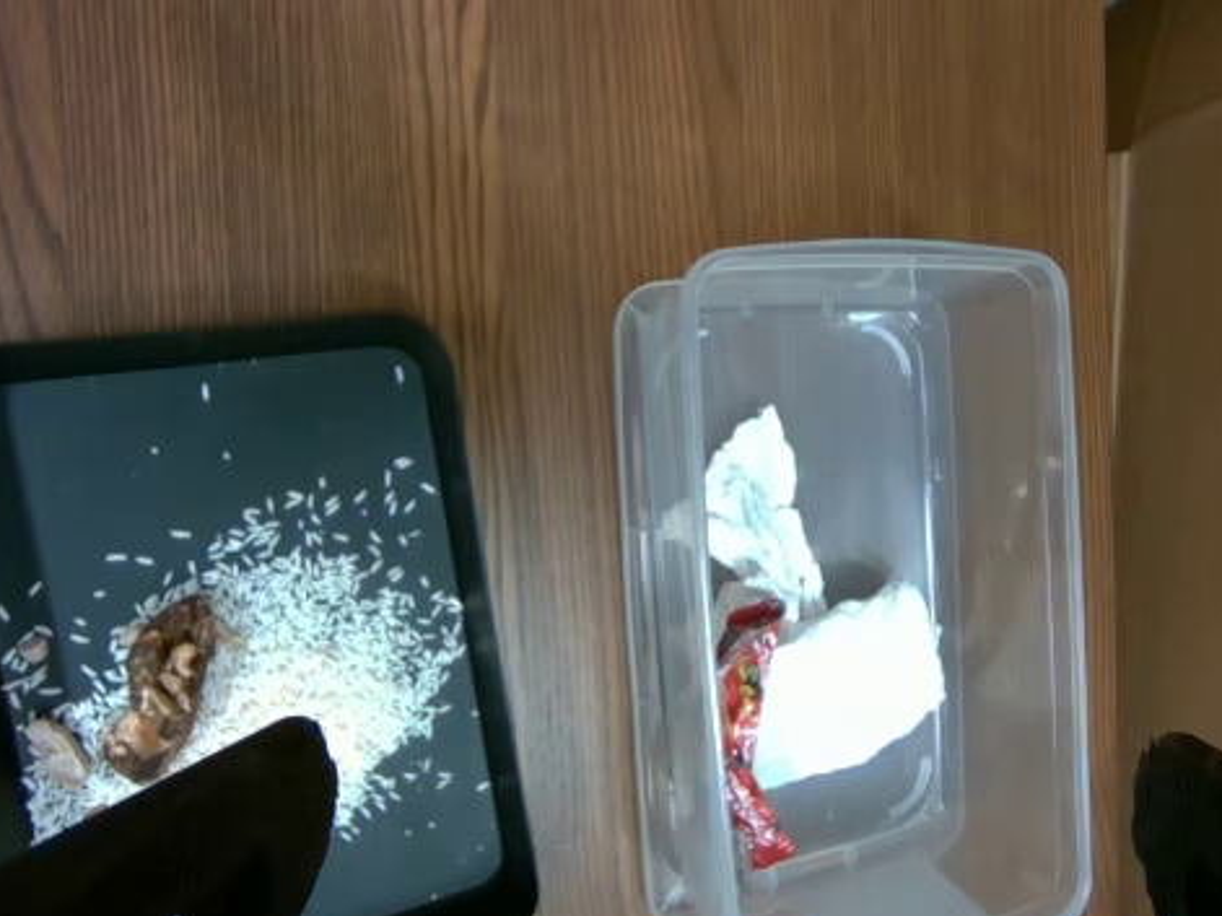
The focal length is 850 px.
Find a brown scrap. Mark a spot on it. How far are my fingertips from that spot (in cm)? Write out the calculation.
Where the fingertips would meet: pixel (732, 768), depth ~ 9.5 cm
Brown scrap: pixel (162, 681), depth ~ 31.8 cm
Ahead = object depth - fingertip depth = 31.8 - 9.5 = 22.3 cm
Right of the fingertips ~ -22.0 cm
Down from the fingertips ~ 4.7 cm
Straight-line distance = sqrt(ahead**2 + right**2 + down**2) = sqrt(22.3**2 + (-22.0)**2 + 4.7**2) = 31.7 cm
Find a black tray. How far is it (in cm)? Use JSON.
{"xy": [169, 419], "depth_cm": 33.2}
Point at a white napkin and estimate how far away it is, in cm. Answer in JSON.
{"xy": [854, 681], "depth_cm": 42.1}
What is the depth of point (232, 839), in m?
0.077
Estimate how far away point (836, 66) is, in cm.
45.4
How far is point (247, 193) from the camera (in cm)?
34.2
